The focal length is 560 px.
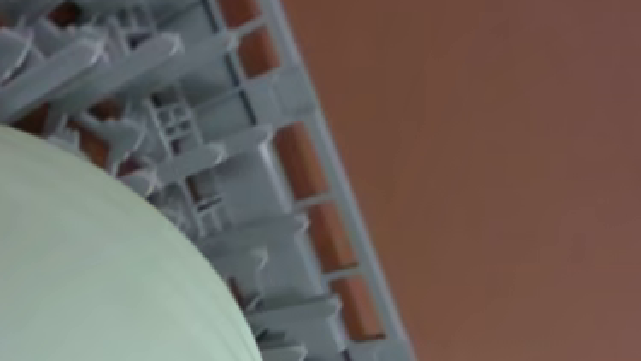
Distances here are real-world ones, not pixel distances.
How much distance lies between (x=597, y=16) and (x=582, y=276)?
0.182 metres

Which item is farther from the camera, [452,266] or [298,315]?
[452,266]

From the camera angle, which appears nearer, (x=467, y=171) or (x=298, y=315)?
(x=298, y=315)

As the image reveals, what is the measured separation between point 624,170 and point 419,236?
14.8 cm

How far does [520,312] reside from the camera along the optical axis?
44.2 centimetres

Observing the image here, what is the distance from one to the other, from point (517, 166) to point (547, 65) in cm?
7.3

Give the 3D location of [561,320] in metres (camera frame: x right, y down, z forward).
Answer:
(0.181, 0.107, 0.434)

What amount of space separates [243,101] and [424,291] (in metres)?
0.225

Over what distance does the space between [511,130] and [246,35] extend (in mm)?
208

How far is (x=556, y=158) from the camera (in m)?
0.416

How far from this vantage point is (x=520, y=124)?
419mm

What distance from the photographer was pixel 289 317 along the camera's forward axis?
1.105 ft

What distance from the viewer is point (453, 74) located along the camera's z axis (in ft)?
1.403

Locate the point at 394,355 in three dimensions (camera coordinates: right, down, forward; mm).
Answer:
(45, 109, 348)

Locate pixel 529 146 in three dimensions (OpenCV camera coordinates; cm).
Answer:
(14.9, -2.4, 42.0)

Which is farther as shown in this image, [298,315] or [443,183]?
[443,183]

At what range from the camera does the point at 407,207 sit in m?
0.454

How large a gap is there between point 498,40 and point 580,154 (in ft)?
0.326

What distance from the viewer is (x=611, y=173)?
407 mm

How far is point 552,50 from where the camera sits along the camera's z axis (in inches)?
15.94

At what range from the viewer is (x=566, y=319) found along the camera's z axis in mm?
433
